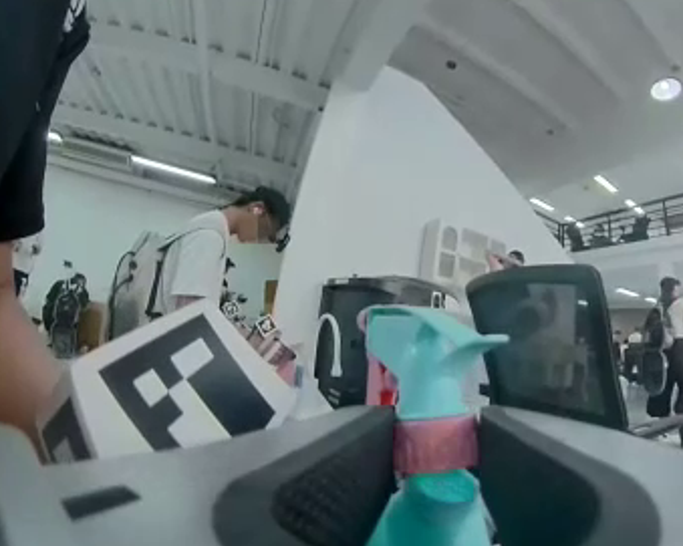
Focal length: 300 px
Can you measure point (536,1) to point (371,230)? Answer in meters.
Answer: 3.716 meters
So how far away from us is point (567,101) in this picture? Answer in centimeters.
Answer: 388.4 centimeters
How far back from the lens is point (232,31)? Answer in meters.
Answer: 1.901 meters
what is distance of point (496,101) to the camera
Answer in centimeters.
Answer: 446.9 centimeters
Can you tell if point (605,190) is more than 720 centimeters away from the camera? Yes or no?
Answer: No
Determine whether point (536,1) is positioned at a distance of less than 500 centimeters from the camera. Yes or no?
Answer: Yes
